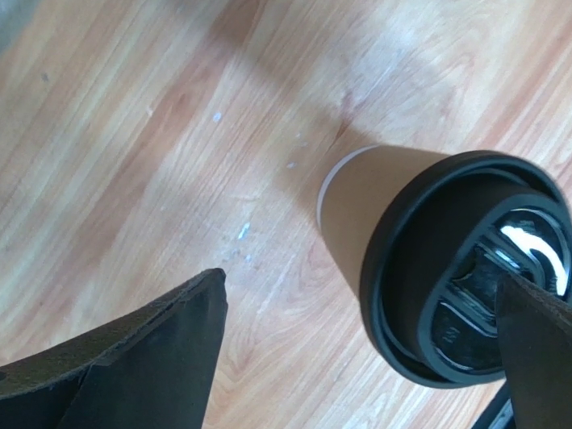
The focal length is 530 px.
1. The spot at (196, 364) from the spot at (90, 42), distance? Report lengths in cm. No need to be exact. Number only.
14
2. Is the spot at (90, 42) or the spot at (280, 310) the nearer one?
spot at (90, 42)
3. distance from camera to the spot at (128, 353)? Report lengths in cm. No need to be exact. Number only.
9
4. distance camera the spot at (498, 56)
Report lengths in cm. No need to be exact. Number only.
26
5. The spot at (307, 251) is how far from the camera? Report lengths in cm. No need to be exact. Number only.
26
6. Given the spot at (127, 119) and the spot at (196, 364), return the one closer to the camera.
spot at (196, 364)
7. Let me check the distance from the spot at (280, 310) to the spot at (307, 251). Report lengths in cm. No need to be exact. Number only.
3
